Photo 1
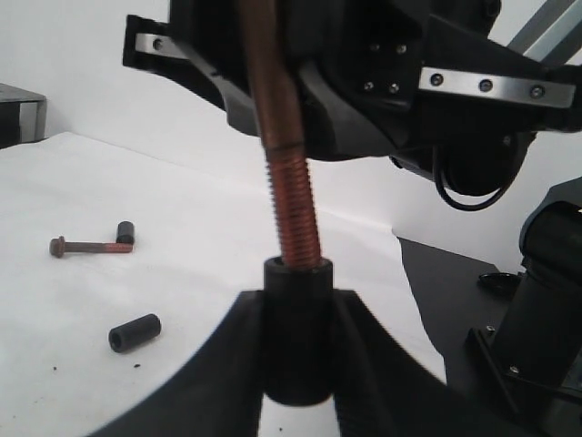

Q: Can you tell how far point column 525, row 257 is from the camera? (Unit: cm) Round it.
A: ~44 cm
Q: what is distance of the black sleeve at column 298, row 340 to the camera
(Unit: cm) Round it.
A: ~10 cm
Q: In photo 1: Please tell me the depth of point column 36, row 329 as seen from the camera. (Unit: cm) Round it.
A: ~33 cm
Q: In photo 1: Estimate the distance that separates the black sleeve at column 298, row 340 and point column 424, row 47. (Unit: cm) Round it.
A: ~10 cm
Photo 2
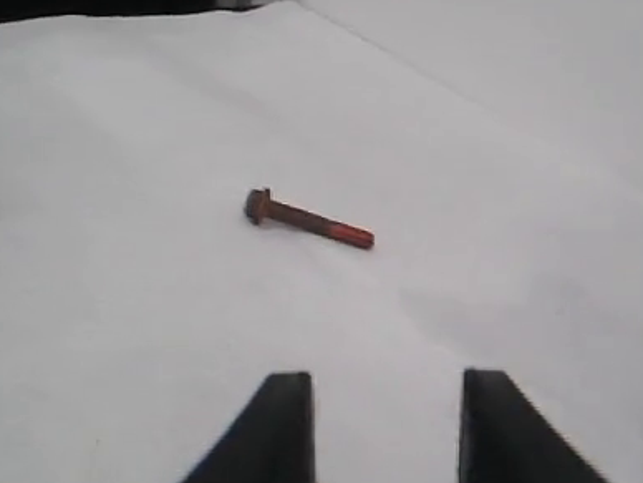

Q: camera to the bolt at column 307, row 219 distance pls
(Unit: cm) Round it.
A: ~43 cm
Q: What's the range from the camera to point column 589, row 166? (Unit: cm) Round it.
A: ~71 cm
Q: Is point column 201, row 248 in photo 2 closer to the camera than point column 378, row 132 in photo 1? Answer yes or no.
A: no
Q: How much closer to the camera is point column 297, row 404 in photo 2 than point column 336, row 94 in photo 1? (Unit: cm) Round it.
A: 3 cm
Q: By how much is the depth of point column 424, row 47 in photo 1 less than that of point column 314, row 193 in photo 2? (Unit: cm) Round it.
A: 34 cm
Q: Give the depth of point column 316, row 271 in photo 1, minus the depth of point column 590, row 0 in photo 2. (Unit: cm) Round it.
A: -57 cm
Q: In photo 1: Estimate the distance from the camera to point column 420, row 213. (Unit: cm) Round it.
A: ~77 cm
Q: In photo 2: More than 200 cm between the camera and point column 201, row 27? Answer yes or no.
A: no
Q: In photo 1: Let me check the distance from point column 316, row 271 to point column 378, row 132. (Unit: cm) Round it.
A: ~7 cm
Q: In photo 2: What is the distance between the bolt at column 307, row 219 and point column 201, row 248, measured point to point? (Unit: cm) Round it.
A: ~6 cm
